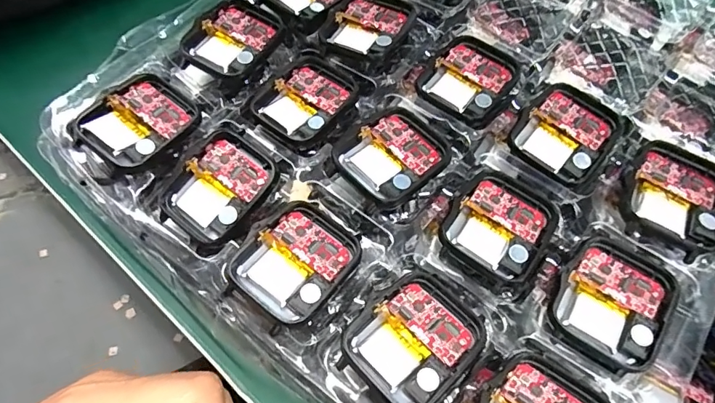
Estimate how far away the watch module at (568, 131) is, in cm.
19.8
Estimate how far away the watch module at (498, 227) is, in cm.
17.9
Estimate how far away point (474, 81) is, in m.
0.21
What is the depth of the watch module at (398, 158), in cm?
18.8
